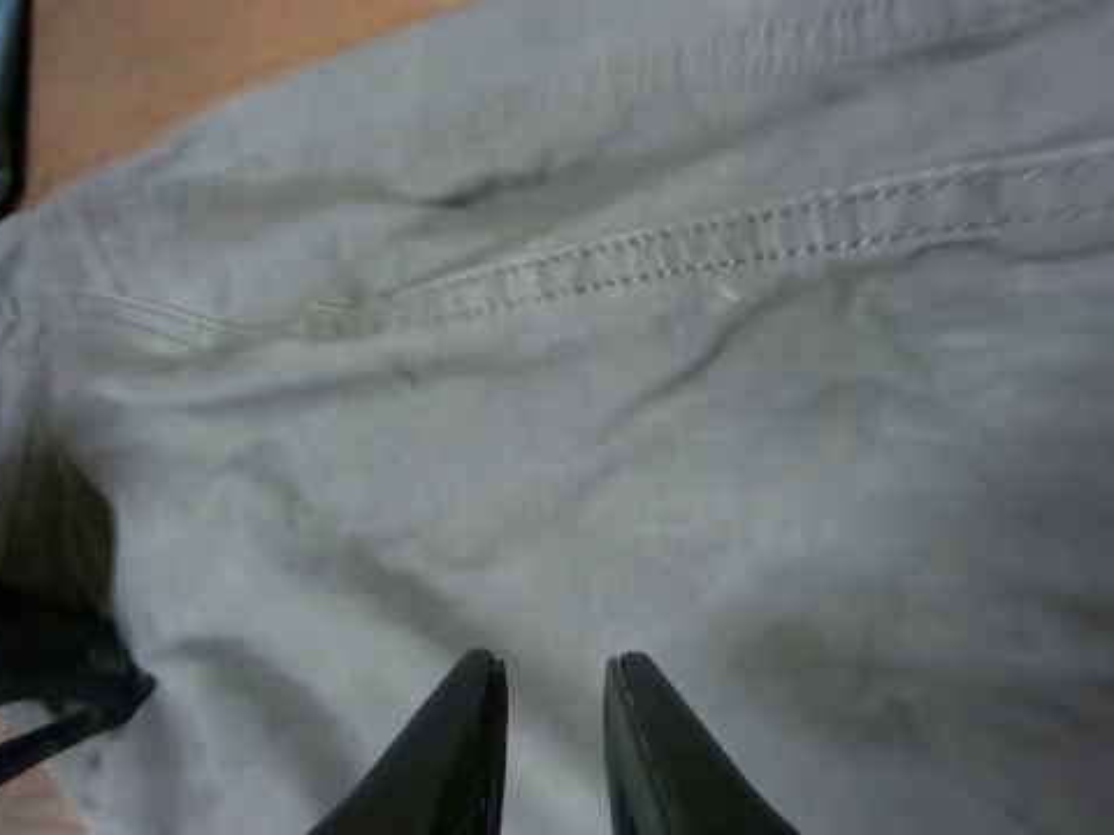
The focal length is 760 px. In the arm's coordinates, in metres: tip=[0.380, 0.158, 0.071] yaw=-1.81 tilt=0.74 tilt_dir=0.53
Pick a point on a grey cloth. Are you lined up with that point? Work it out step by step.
Grey cloth: pixel (706, 332)
Where the gripper would land if lowered vertically: (756, 601)
Error right in the image: about -0.010 m
Error up in the image: about 0.059 m
Image right, in the arm's axes = (cos(yaw), sin(yaw)) = (cos(-1.81), sin(-1.81)) = (-0.237, -0.972)
Image up, in the arm's axes = (-sin(yaw), cos(yaw)) = (0.972, -0.237)
Move = error right * image right + error up * image up = -0.010 * (-0.237, -0.972) + 0.059 * (0.972, -0.237) = (0.060, -0.004) m
New position = tip + move = (0.380, 0.158) + (0.060, -0.004) = (0.440, 0.154) m
Length of the move = sqrt(0.060^2 + (-0.004)^2) = 0.060 m
Lined up (within 0.02 m)? 0.060 >= 0.02, so no
